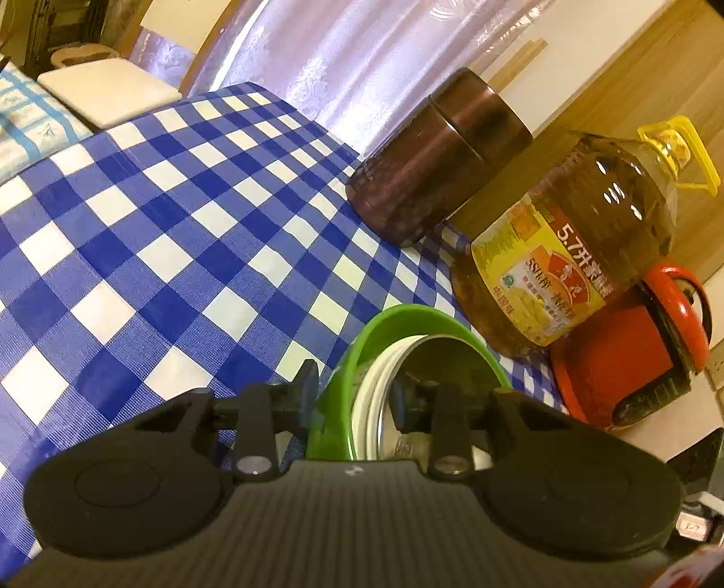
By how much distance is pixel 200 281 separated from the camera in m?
0.191

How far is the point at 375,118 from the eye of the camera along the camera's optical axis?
46.25 inches

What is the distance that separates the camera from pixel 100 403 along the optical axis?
116 millimetres

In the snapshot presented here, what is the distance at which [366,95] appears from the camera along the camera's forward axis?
1127 mm

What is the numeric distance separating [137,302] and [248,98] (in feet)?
1.054

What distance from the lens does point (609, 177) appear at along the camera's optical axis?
24.5 centimetres

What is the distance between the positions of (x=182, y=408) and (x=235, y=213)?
0.186 m

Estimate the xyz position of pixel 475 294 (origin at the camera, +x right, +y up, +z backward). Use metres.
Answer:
(0.137, -0.009, -0.361)

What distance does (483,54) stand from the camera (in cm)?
93.0

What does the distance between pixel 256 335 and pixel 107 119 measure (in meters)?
0.844

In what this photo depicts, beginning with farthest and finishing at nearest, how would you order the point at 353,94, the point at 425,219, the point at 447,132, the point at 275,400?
1. the point at 353,94
2. the point at 425,219
3. the point at 447,132
4. the point at 275,400

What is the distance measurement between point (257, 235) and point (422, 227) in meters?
0.197

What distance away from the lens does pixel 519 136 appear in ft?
0.933

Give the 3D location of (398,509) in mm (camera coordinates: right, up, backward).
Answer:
(8, -38, -48)

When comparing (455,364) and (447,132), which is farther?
(447,132)

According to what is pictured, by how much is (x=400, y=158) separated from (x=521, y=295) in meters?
0.188

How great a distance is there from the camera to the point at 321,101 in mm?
1160

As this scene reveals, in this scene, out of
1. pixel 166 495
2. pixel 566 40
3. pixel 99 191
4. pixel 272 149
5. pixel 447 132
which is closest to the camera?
pixel 166 495

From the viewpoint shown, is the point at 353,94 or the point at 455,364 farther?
the point at 353,94

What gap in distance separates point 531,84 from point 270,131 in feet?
1.673

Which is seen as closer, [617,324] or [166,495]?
[166,495]

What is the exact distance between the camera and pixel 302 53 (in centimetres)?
104.5

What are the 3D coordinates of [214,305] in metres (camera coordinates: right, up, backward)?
(-0.082, -0.012, -0.188)
